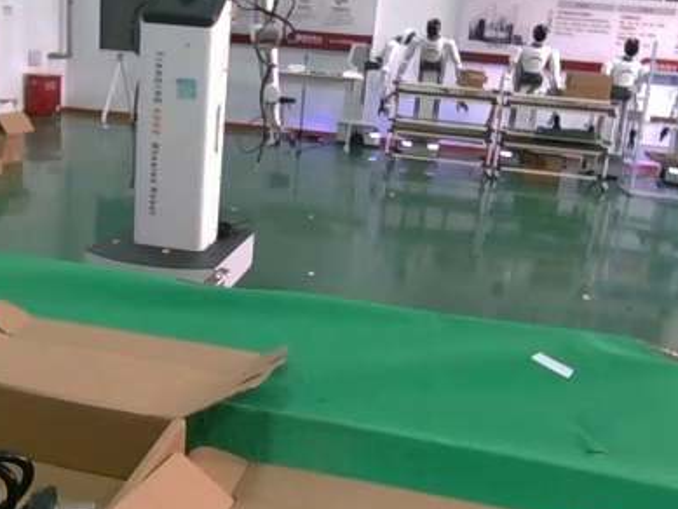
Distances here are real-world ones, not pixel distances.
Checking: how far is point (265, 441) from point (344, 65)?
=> 6207 mm
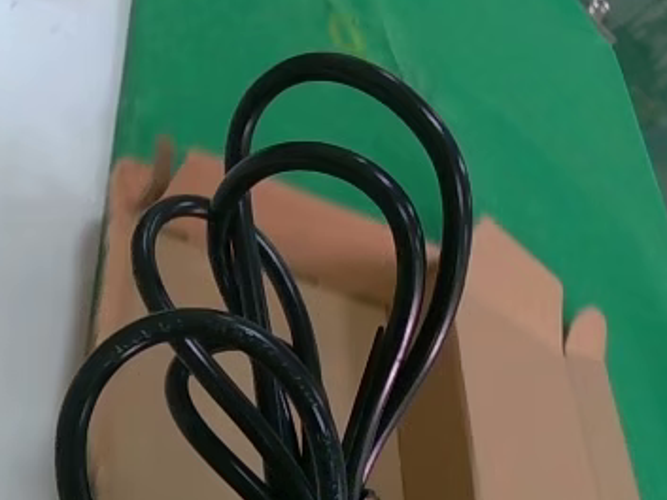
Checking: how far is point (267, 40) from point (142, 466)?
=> 330 mm
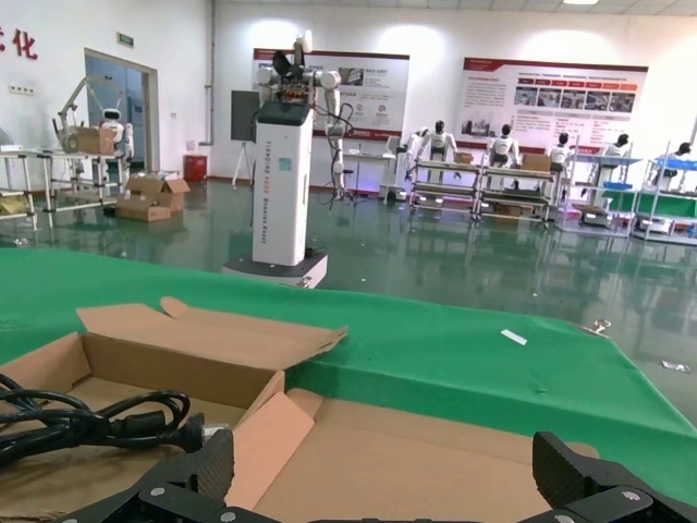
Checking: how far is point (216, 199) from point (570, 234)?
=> 4683 mm
